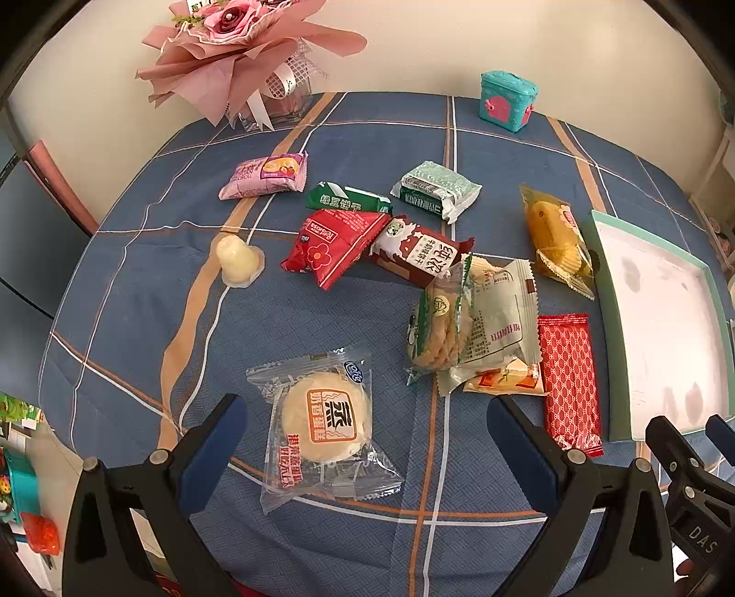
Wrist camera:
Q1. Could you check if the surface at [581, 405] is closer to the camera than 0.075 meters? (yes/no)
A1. No

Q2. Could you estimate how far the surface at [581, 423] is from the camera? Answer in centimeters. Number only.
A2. 15.5

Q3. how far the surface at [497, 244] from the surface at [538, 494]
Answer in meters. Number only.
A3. 0.228

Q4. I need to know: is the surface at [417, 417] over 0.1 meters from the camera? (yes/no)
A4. Yes

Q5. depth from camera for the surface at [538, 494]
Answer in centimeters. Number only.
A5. 5.8

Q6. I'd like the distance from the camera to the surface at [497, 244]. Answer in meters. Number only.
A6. 0.239

